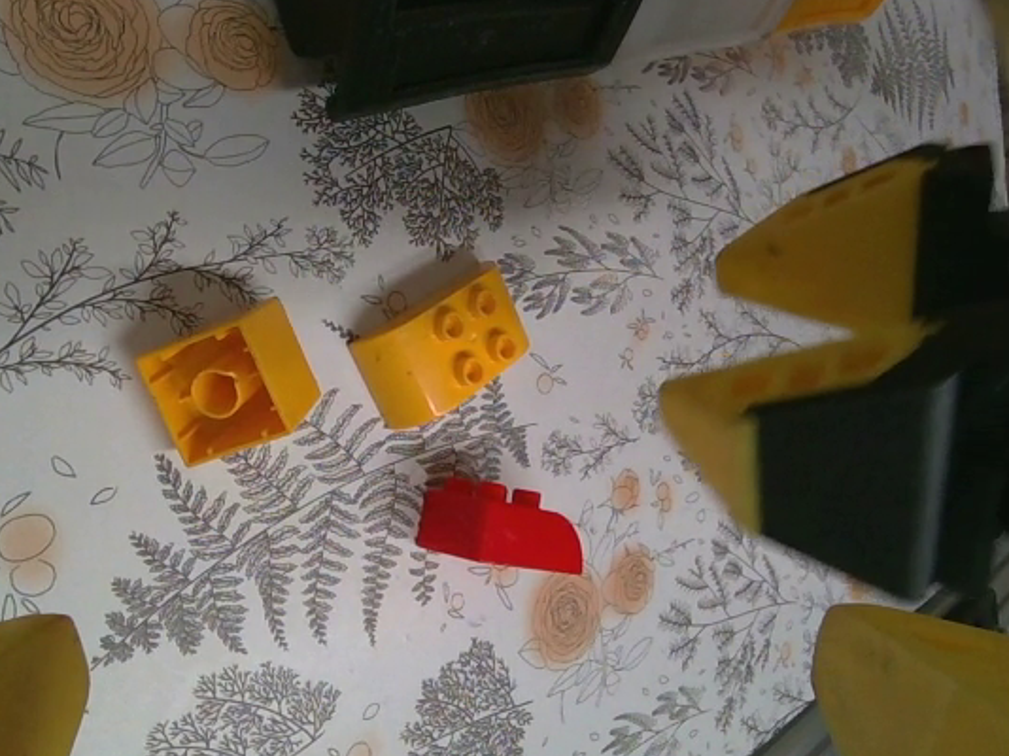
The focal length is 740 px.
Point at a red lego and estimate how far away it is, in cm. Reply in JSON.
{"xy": [473, 522], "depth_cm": 22.6}
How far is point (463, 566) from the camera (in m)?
0.26
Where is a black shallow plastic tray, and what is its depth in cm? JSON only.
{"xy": [507, 2], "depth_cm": 21.6}
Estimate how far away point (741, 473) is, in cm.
16.3
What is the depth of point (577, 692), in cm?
28.9
